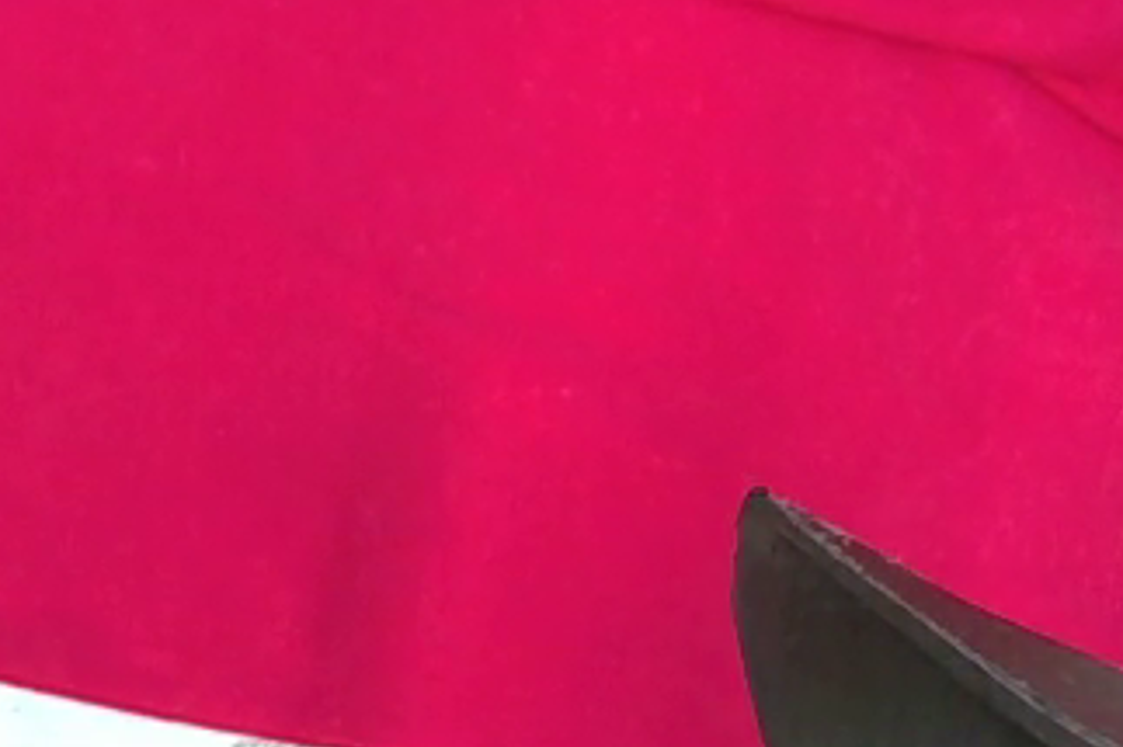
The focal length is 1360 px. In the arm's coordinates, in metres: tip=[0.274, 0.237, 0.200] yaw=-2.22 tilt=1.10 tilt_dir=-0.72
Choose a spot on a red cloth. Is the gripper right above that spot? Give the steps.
Red cloth: at (342, 60)
Where the gripper would land: (260, 605)
Error right in the picture ≈ 0.020 m
Error up in the picture ≈ 0.141 m
Picture right, in the arm's axes = (cos(yaw), sin(yaw)) = (cos(-2.22), sin(-2.22)) = (-0.605, -0.797)
Picture up, in the arm's axes = (-sin(yaw), cos(yaw)) = (0.797, -0.605)
Move = error right × picture right + error up × picture up = 0.020 × (-0.605, -0.797) + 0.141 × (0.797, -0.605) = (0.100, -0.101) m
Goal = tip + move = (0.274, 0.237) + (0.100, -0.101) = (0.374, 0.136) m
Distance to move = √(0.100² + (-0.101)²) = 0.142 m
Lined up (within 0.02 m)? 0.142 ≥ 0.02, so no
